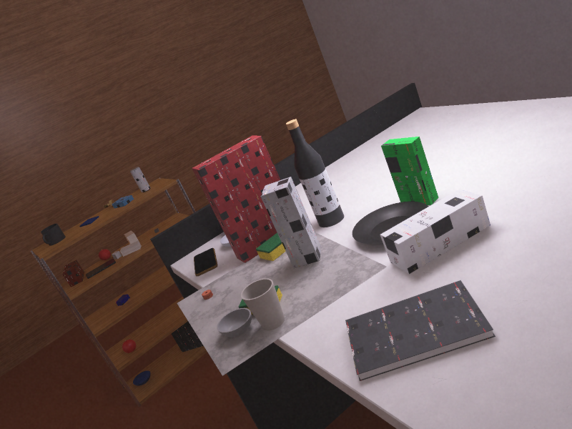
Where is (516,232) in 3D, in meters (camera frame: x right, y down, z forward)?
(0.462, 0.035, 1.009)

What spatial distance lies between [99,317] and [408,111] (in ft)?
6.070

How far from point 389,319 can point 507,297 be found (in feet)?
0.661

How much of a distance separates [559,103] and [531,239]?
0.751 metres

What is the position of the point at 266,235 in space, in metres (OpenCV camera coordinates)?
(-0.055, 0.059, 1.402)

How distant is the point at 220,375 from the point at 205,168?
1.619 m

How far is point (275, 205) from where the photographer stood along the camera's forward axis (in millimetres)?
1177

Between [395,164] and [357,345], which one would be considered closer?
[357,345]

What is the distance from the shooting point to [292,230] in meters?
1.200

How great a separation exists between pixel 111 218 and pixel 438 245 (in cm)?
185.3

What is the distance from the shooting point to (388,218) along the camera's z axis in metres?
1.274

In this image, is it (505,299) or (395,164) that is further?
(395,164)

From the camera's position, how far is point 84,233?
94.68 inches

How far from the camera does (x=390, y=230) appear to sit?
1.064 m

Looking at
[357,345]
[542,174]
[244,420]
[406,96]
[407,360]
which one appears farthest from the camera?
[244,420]

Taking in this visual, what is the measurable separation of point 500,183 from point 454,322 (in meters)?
0.522

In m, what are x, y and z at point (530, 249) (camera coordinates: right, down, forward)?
(0.457, 0.065, 0.943)

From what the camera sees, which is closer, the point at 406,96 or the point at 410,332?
the point at 410,332

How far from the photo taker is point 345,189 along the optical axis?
157.5 cm

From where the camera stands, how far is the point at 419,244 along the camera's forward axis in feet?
3.336

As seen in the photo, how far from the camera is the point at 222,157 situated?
1.306 meters

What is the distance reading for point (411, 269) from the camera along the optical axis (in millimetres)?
1024

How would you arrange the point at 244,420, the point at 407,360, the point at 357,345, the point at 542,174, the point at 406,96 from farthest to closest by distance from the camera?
the point at 244,420
the point at 406,96
the point at 542,174
the point at 357,345
the point at 407,360
